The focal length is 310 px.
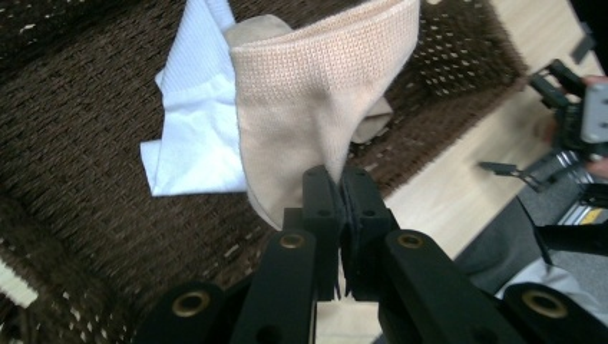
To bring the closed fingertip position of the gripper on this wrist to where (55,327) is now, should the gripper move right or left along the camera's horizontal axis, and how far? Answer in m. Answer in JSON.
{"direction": "left", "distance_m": 0.163}

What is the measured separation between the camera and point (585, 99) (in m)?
0.315

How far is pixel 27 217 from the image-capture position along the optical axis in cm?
24.5

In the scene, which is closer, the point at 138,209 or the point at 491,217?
the point at 138,209

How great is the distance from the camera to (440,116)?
0.937 ft

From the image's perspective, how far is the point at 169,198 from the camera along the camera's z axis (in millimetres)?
283

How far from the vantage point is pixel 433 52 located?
12.12 inches

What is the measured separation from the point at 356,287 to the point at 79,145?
0.910 feet

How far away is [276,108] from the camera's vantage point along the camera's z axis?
4.14 inches

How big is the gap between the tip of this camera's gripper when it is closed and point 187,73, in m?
0.204

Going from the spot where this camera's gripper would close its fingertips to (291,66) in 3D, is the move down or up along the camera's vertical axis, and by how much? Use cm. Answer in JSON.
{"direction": "up", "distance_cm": 3.9}

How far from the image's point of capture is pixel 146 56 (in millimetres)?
276

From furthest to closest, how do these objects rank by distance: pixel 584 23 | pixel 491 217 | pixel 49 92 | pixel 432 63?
pixel 584 23
pixel 491 217
pixel 432 63
pixel 49 92

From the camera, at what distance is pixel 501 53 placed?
0.255 meters

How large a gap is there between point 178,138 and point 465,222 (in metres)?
0.344

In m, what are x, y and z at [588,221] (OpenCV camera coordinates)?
(1.329, 0.230, 1.444)

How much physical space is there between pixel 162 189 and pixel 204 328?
0.245 metres

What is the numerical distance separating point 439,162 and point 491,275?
10.34 inches

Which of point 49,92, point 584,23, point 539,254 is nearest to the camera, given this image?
point 49,92

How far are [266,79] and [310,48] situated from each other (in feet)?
0.054

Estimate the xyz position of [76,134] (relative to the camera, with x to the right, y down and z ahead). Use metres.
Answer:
(-0.193, -0.032, 0.262)

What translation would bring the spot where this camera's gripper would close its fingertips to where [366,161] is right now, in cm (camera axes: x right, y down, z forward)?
(4.9, -1.8, 18.1)

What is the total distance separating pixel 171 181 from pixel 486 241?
0.488 metres

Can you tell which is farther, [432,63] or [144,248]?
[432,63]

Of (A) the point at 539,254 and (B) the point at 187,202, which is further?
(A) the point at 539,254

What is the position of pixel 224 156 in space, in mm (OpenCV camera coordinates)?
(-72, -14, 282)

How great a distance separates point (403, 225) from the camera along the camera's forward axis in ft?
1.183
